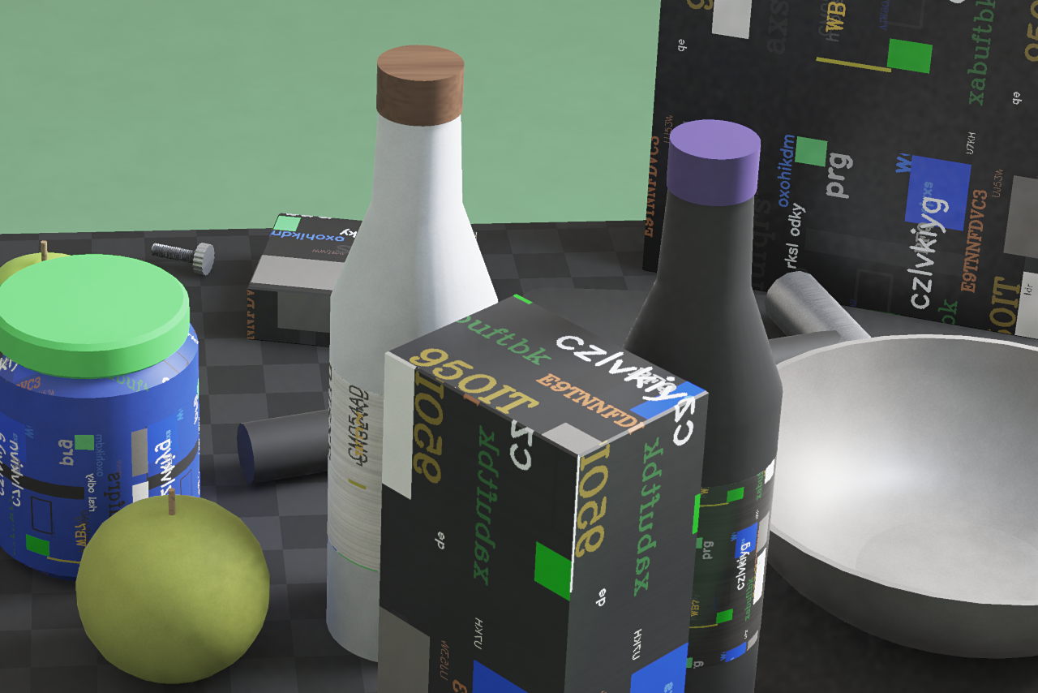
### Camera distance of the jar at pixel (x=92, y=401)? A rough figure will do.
about 1.1 m

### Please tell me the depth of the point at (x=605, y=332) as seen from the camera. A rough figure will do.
about 1.4 m

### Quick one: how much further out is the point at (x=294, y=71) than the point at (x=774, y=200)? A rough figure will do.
about 2.3 m

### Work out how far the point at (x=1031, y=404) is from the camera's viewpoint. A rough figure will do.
about 1.3 m

